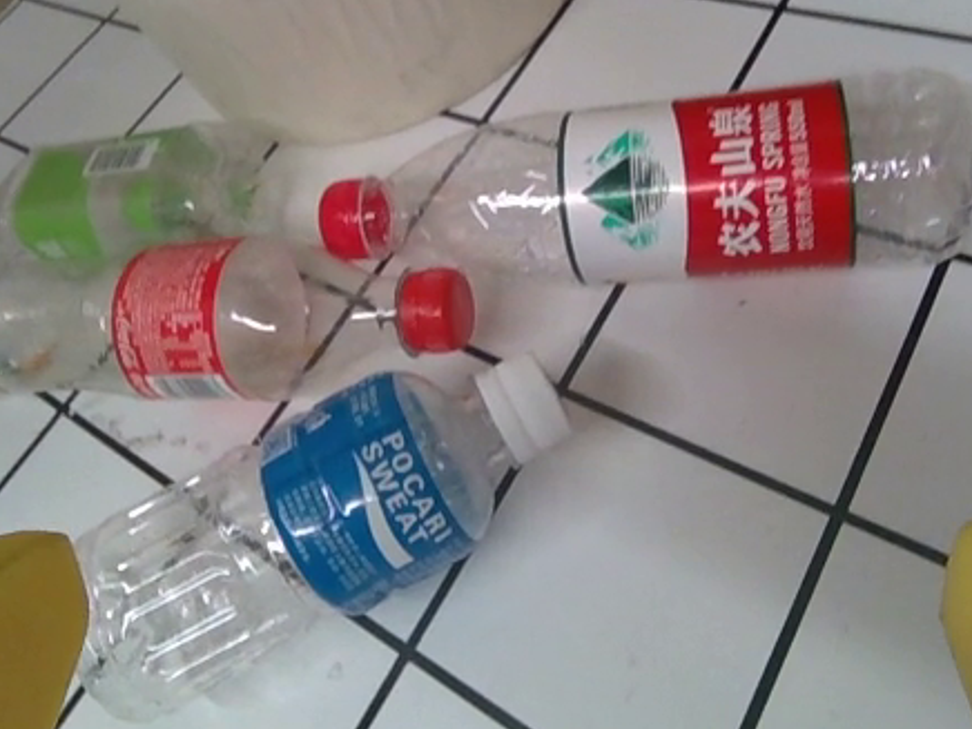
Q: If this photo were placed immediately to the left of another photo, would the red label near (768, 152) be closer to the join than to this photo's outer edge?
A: yes
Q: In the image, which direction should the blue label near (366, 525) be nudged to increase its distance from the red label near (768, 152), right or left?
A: left
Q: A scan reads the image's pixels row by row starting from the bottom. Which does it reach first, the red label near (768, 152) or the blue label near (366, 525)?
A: the blue label
